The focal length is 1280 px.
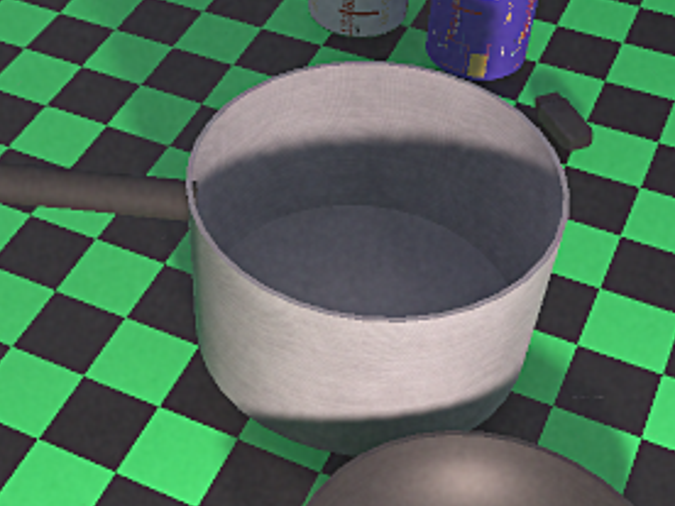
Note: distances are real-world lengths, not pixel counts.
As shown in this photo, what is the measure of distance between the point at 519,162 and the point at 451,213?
8.1 centimetres

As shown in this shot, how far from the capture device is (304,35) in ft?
3.134

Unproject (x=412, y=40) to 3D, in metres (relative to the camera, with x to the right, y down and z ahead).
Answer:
(0.054, -0.157, 0.957)

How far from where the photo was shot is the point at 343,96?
76.4cm

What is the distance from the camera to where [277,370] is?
0.663 meters

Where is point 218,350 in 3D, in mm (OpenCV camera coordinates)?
(-65, 53, 697)

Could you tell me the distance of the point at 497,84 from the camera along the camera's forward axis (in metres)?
0.926

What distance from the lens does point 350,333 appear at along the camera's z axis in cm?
62.2

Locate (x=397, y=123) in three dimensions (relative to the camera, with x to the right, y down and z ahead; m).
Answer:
(0.035, -0.078, 0.778)

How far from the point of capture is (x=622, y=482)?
69.9 cm

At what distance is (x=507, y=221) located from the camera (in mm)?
769

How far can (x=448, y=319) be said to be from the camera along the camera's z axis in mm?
621

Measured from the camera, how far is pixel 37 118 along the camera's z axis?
0.875 m
